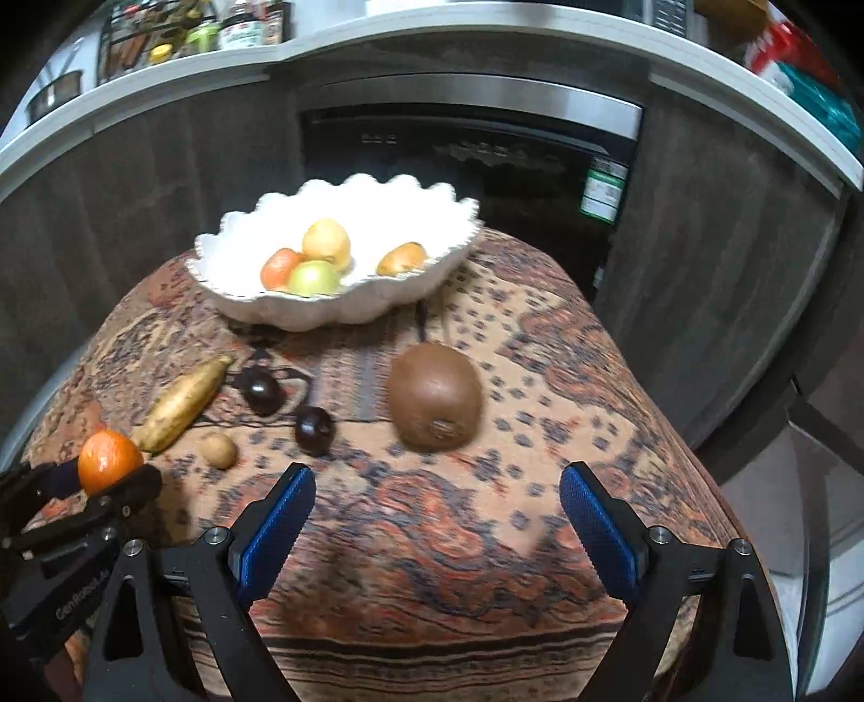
**Question:** After turning this image a quarter turn clockwise, is the brown kiwi below or above the banana?
**Answer:** below

**Question:** When swapping the banana and the brown kiwi, which object travels toward the left of the frame: the brown kiwi or the banana?
**Answer:** the brown kiwi

**Question:** Scanned at equal distance, which of the brown kiwi or the small tan round fruit seen at (217, 447) would fill fewer pixels of a time-of-flight sensor's image?
**Answer:** the small tan round fruit

**Question:** If the small tan round fruit seen at (217, 447) rested centered on top of the brown kiwi, would it hide the brown kiwi from a camera looking straight down?
**Answer:** no

**Question:** Suppose a sheet of paper hides the photo's right half. Would most of the small tan round fruit seen at (217, 447) be hidden?
**Answer:** no

